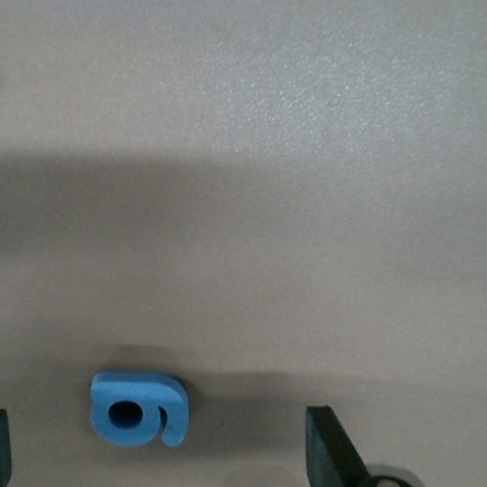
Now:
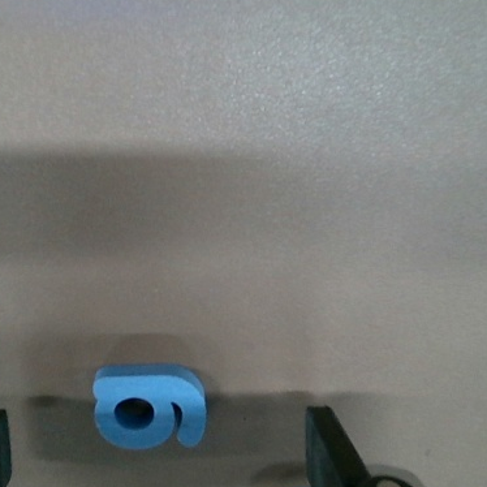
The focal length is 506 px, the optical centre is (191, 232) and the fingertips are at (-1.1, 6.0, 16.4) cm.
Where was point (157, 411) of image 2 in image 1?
[145, 414]
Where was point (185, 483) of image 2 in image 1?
[167, 478]
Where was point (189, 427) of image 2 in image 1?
[172, 429]
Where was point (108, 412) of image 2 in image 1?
[103, 412]
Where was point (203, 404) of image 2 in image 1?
[186, 409]
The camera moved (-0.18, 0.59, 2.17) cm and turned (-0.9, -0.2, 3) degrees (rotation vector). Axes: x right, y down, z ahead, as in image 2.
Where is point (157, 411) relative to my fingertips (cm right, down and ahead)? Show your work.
Same point in image 1: (145, 414)
Lens distortion: small
With the camera's turn undone = (145, 414) rotated by (0.9, 0.2, -3) degrees = (156, 407)
Shift in y = 407 - 411 = -4 px, too small to triangulate
Depth by eye ≈ 14.5 cm
Right of the camera = (x - centre x) · depth / focal length = (157 - 191) · 14.5 / 506 = -1.0 cm
Down from the camera = (y - centre y) · depth / focal length = (411 - 232) · 14.5 / 506 = 5.1 cm
Offset = (right, down, depth) - fingertips = (-1.0, 5.1, 14.5) - (-1.1, 6.0, 16.4) = (0.1, -0.9, -1.9) cm
Is that point where the fingertips would close? maybe
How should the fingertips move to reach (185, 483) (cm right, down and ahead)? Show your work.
Same point in image 1: (167, 478)
Lens distortion: small
With the camera's turn undone = (167, 478) rotated by (0.9, 0.2, -3) degrees = (182, 469)
Shift in y = 469 - 483 = -14 px
Pixels from centre = 469 - 232 = 237 px
Depth = (focal length · move down - pixels from centre · move ahead) / shift = (506 · 0.59 - 237 · 2.17) / (-14) = (298.54 - 514.29) / (-14) = -215.75 / (-14) = 15.4 cm
Right of the camera = (x - centre x) · depth / focal length = (185 - 191) · 15.4 / 506 = -0.2 cm
Down from the camera = (y - centre y) · depth / focal length = (483 - 232) · 15.4 / 506 = 7.6 cm
Offset = (right, down, depth) - fingertips = (-0.2, 7.6, 15.4) - (-1.1, 6.0, 16.4) = (0.9, 1.6, -1.0) cm
Is that point where the fingertips would close? maybe
